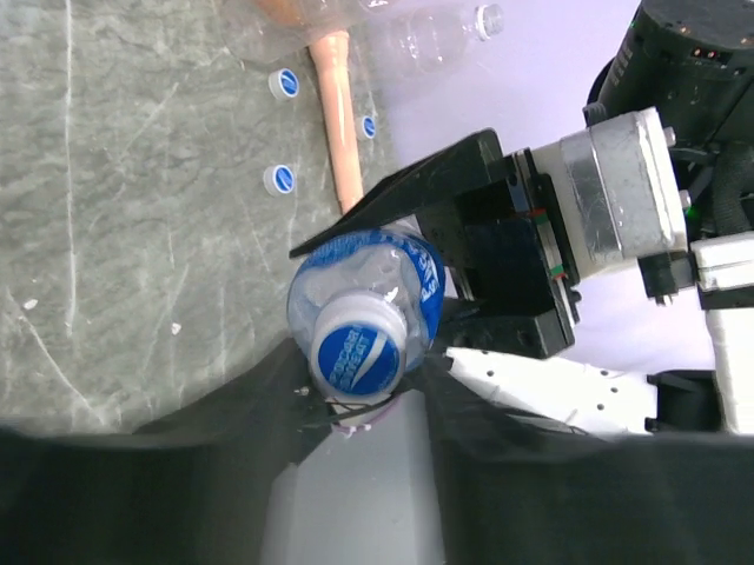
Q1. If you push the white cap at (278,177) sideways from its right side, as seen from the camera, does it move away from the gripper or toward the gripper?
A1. Away from the gripper

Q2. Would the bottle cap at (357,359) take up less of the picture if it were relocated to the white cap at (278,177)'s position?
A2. Yes

